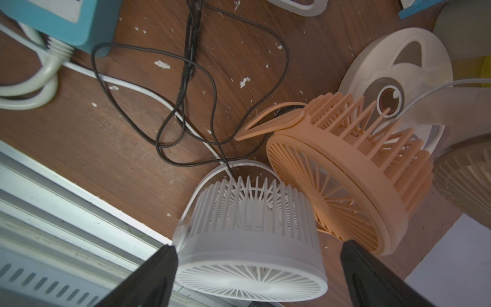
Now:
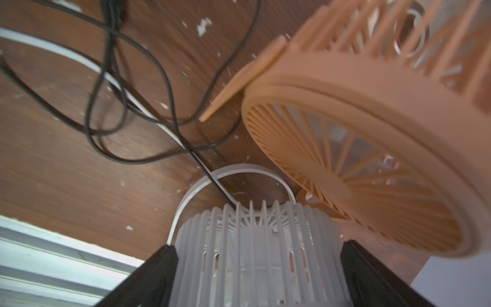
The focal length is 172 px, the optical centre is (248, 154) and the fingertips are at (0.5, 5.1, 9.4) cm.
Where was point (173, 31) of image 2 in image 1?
[224, 83]
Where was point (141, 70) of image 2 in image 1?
[198, 107]
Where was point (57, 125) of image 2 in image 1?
[139, 137]
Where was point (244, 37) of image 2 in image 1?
[271, 91]
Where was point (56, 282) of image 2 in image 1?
[110, 247]
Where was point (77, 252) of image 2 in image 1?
[128, 226]
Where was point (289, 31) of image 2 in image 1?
[302, 89]
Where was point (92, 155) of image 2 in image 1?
[156, 159]
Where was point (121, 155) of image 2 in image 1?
[174, 160]
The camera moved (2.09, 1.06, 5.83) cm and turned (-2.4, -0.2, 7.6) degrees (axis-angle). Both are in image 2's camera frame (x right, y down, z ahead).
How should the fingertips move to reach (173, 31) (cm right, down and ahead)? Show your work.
In image 1: (224, 83)
Lens distortion: small
Without the rotation = (224, 83) rotated by (2.4, 0.2, -7.6) degrees = (214, 78)
Shift in y = 78 − 31 = 47 px
Pixels from centre = 78 − 154 = -76 px
Depth = (focal length × move down − pixels from centre × move ahead) / shift = (172 × 1.06 − (-76) × 5.83) / 47 = (182.32 − (-443.08)) / 47 = 625.4 / 47 = 13.3 cm
Right of the camera ≈ -5.8 cm
Down from the camera ≈ -8.9 cm
From the fingertips = (right, down, depth) − fingertips = (-5.8, -8.9, 13.3) − (0.5, 5.1, 9.4) = (-6.3, -14.0, 3.9) cm
Would the fingertips close on that exact spot? no
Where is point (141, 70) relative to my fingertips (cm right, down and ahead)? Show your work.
In image 1: (198, 107)
Lens distortion: small
Without the rotation = (198, 107) rotated by (2.4, 0.2, -7.6) degrees = (192, 106)
Shift in x = 192 − 141 = 51 px
Pixels from centre = 192 − 248 = -56 px
Depth = (focal length × move right − pixels from centre × move ahead) / shift = (172 × 2.09 − (-56) × 5.83) / 51 = (359.48 − (-326.48)) / 51 = 685.96 / 51 = 13.5 cm
Right of the camera ≈ -8.5 cm
Down from the camera ≈ -6.1 cm
From the fingertips = (right, down, depth) − fingertips = (-8.5, -6.1, 13.5) − (0.5, 5.1, 9.4) = (-9.0, -11.2, 4.1) cm
Would the fingertips close on that exact spot? no
